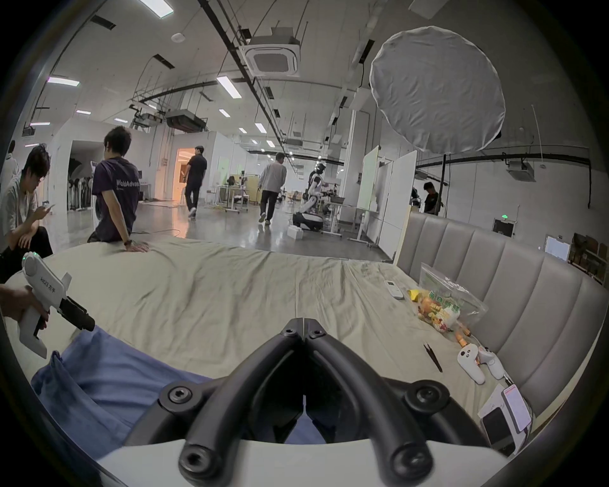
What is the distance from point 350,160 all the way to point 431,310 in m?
5.739

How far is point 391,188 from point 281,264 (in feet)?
9.808

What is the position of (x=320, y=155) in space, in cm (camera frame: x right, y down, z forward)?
(63.7, -362.4, 685.4)

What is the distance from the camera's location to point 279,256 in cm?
92.3

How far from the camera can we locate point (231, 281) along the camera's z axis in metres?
0.591

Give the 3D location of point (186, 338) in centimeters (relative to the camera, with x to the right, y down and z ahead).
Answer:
(-26.6, 21.3, 30.9)

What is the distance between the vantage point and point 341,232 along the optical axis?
4439 mm

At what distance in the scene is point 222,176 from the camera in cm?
662.2

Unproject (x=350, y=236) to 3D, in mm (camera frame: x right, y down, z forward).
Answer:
(1068, -171, 4130)

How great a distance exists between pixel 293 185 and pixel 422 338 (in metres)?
6.930

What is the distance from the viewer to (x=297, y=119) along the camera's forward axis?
252.19 inches

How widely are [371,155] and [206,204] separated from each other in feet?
18.595

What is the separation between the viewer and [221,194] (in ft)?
20.644

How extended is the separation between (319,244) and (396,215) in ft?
4.544

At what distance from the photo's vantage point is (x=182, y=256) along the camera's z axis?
0.701 metres

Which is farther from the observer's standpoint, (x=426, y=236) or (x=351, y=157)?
(x=351, y=157)

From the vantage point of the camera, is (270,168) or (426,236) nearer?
(426,236)

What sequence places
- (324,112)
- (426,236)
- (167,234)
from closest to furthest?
(426,236) → (167,234) → (324,112)

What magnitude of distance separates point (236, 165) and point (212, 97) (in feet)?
10.193

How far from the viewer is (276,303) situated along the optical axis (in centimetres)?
52.0

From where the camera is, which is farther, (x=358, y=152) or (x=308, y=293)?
(x=358, y=152)

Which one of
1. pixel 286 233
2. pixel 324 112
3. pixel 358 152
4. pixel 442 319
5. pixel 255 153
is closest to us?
pixel 442 319

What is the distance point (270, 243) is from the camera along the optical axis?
280.7cm
